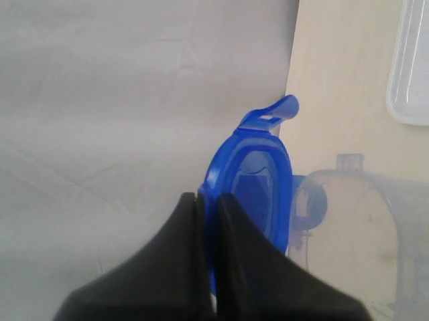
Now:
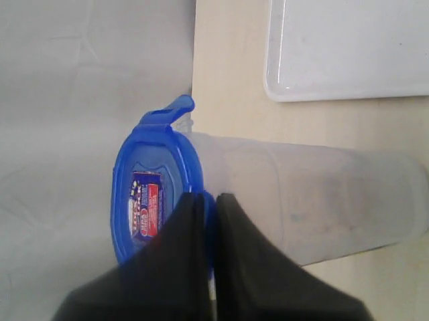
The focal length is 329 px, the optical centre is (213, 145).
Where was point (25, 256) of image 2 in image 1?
[116, 246]
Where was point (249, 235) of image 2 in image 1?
on the gripper
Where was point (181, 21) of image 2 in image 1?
[281, 25]
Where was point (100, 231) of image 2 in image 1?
hidden
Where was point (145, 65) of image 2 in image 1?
[241, 69]
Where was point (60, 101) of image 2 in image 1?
[160, 101]
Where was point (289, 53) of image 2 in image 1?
[425, 71]
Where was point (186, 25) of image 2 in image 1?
[286, 30]
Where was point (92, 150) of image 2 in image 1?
[184, 151]
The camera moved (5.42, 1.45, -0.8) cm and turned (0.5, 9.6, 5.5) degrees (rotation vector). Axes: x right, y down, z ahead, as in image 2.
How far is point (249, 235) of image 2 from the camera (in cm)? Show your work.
In image 1: it moves with the camera, so can't triangulate
Estimated depth ≈ 8.7 cm
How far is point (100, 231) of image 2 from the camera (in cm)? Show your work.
In image 1: hidden, so can't triangulate
Estimated depth ≈ 51.1 cm
